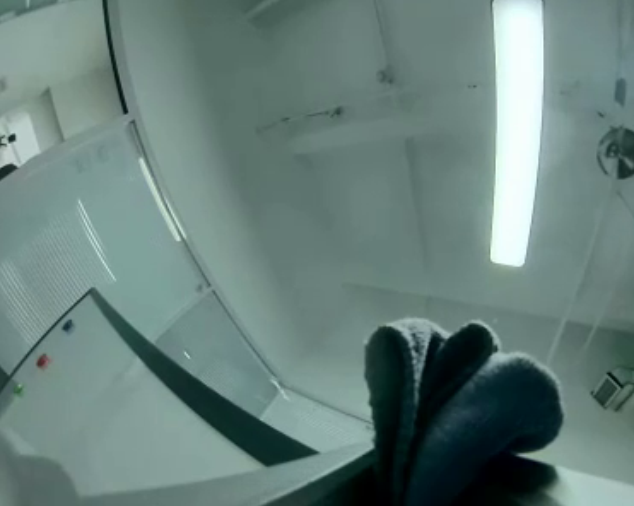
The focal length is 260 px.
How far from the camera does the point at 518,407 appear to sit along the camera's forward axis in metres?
0.049

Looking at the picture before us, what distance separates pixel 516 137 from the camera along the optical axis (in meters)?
0.805

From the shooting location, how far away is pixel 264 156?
2.324 meters

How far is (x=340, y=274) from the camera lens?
314.7 centimetres

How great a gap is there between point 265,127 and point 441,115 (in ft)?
4.702

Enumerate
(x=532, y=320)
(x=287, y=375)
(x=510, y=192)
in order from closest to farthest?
(x=510, y=192) → (x=532, y=320) → (x=287, y=375)

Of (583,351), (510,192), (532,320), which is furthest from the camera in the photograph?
(532,320)

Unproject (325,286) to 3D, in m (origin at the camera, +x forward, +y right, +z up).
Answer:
(2.967, 0.087, -0.369)

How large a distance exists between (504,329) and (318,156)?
2367mm

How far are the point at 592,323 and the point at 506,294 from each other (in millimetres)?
861

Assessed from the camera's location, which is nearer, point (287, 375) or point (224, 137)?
point (224, 137)

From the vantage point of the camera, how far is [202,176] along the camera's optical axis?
6.459ft

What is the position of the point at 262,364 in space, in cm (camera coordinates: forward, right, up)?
(239.7, -56.5, -102.1)

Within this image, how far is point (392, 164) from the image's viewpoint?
81.45 inches

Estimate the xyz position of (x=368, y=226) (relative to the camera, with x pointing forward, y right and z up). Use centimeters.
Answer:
(253.1, 48.1, 26.6)

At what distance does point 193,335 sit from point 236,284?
1.685 ft

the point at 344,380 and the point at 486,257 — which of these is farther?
the point at 344,380

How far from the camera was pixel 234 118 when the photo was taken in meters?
2.104

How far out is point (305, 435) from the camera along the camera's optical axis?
77.16 inches

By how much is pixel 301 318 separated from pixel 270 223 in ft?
3.306

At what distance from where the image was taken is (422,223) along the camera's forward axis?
213.5cm

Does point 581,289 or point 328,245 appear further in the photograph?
point 328,245

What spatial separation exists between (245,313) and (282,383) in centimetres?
88.5
